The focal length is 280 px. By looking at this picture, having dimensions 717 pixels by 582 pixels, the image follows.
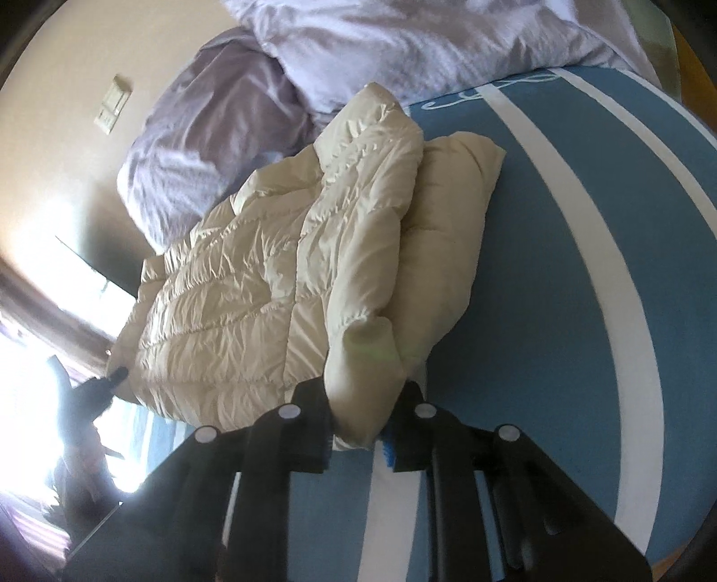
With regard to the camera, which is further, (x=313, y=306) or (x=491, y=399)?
(x=313, y=306)

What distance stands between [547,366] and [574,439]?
38 millimetres

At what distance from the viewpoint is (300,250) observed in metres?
0.18

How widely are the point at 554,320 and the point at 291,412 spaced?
0.408 feet

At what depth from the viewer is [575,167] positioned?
0.14 metres

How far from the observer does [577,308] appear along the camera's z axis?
0.347 ft

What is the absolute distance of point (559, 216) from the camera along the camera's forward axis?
0.441 feet

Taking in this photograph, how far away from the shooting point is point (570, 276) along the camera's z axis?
115mm

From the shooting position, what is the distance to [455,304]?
10.7 centimetres

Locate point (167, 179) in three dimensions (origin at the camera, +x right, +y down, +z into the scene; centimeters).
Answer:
(-39.4, -23.1, 43.3)

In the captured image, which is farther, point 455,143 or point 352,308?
point 455,143

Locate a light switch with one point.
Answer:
[114,106]

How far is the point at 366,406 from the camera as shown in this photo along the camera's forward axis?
7.9 cm

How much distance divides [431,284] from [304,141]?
421mm

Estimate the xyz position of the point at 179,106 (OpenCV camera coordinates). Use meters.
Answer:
(-0.337, -0.348, 0.346)

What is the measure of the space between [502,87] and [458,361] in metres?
0.35

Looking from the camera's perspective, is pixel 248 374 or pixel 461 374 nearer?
pixel 461 374

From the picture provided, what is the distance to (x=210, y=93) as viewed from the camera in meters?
0.34
